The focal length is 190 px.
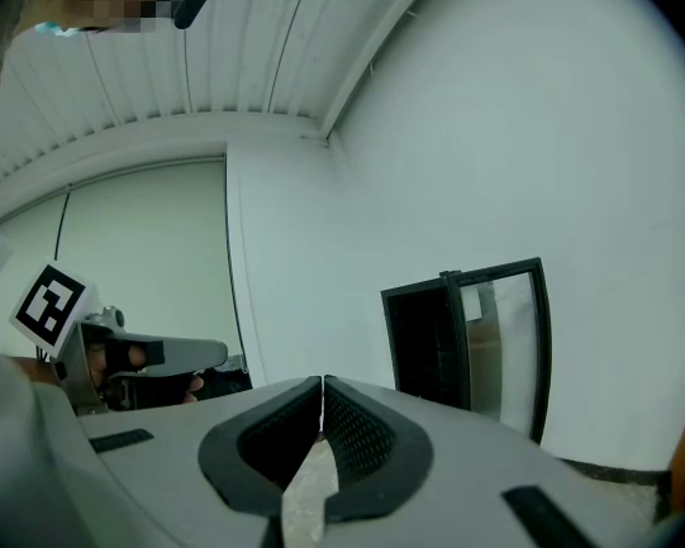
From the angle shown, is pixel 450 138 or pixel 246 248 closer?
pixel 450 138

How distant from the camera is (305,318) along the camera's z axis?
1.320 m

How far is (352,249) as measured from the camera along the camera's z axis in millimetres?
1617

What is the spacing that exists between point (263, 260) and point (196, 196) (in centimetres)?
88.7

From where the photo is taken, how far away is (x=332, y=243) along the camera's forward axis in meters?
1.541

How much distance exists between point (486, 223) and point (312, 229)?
3.816 ft

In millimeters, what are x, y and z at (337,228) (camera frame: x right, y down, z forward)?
(-40, -386, 1597)

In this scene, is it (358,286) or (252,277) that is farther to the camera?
(358,286)

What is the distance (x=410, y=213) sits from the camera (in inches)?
45.19

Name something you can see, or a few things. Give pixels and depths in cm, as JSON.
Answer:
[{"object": "fridge", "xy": [464, 338], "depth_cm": 52.4}]

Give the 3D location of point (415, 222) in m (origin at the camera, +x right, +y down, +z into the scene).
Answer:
(0.449, -0.315, 1.123)

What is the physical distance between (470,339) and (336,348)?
3.339ft

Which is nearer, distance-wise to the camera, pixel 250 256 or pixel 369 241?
pixel 250 256

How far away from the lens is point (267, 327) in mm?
1189

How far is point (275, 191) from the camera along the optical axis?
1.421 metres

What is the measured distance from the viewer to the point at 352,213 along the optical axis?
1654 mm

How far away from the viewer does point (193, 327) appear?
3.739 feet

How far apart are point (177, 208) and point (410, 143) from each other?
1816 mm
